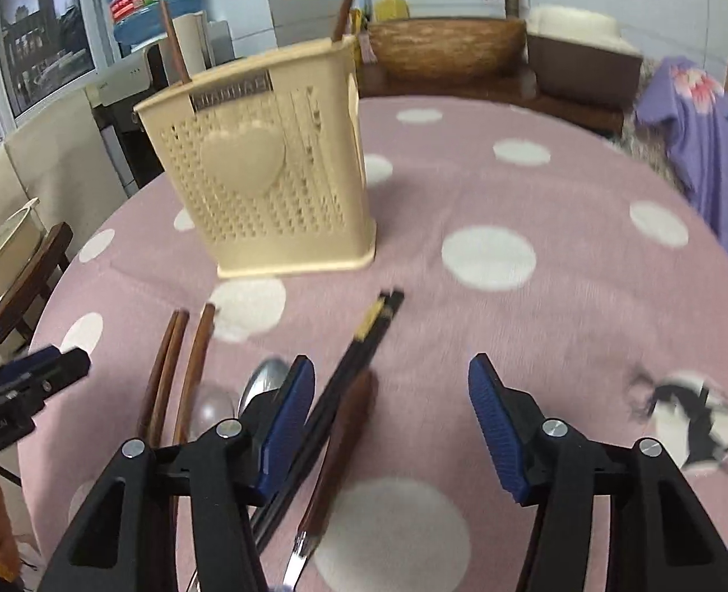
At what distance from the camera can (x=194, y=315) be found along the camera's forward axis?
0.248m

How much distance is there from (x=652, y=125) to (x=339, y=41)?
602 mm

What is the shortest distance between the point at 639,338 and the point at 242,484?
225mm

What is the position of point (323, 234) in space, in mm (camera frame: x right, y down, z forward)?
(-28, -42, 234)

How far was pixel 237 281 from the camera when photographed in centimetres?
26.5

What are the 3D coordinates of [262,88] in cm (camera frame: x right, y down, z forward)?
(-5.7, -10.9, 15.5)

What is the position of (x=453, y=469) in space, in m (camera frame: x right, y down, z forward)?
(0.041, 0.084, 0.146)

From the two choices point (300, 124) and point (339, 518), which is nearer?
point (339, 518)

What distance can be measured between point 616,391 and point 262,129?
0.250m

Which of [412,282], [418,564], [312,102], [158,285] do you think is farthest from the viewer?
[158,285]

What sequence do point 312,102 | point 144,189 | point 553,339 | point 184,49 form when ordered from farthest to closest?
point 184,49
point 144,189
point 553,339
point 312,102

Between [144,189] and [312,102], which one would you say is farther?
[144,189]

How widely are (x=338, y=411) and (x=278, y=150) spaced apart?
148mm

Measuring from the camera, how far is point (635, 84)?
381mm

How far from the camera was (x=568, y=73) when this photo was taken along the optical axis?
1.387ft

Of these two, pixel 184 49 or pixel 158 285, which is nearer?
pixel 158 285

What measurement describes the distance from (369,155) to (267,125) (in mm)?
236

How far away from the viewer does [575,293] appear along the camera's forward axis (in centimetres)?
20.2

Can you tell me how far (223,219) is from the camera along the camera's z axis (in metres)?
0.229

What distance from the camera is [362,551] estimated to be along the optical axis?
0.125 m

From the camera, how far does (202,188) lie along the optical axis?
8.15 inches

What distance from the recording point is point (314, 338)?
0.214 m

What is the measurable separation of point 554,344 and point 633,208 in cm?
19.8
